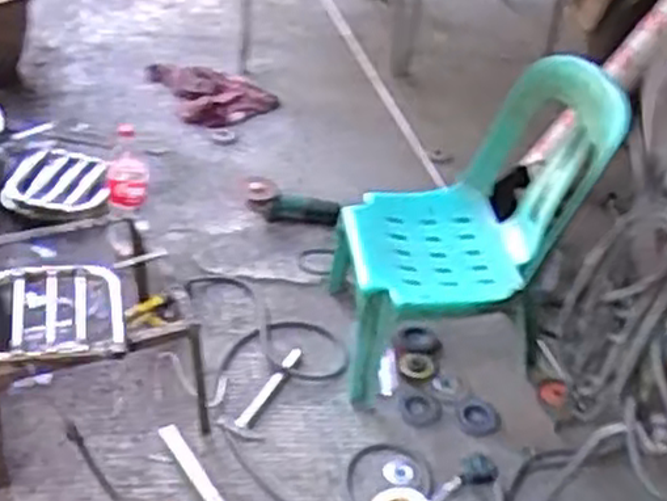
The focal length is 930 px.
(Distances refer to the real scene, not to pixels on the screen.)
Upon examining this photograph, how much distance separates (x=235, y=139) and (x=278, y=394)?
1.006 meters

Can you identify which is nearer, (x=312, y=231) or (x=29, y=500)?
(x=29, y=500)

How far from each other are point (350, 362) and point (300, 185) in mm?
766

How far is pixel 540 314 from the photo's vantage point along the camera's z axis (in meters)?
2.065

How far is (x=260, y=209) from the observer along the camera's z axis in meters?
2.374

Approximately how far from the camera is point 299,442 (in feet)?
6.130

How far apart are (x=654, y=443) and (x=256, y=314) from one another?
3.130ft

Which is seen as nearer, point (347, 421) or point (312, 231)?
point (347, 421)

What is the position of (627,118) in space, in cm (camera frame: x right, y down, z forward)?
(52.5, -23.5, 164.6)

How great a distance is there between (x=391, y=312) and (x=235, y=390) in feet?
1.221

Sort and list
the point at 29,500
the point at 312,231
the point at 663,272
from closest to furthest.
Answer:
the point at 663,272 → the point at 29,500 → the point at 312,231

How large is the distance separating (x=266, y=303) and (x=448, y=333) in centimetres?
42.8

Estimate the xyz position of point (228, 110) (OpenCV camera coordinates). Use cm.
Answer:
(-30.9, -41.2, 275.5)

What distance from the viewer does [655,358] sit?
153.4 centimetres

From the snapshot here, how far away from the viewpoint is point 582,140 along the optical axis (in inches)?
70.37

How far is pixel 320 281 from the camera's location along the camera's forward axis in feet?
7.320

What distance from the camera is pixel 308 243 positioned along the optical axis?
2.318m

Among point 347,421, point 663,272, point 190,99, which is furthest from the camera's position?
point 190,99

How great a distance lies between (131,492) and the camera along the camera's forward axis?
1769mm

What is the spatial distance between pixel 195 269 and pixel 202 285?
0.208 ft

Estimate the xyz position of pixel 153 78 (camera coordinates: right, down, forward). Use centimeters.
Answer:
(-55.4, -53.2, 289.0)

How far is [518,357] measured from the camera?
2.085 metres

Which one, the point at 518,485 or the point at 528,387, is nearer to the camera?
the point at 518,485
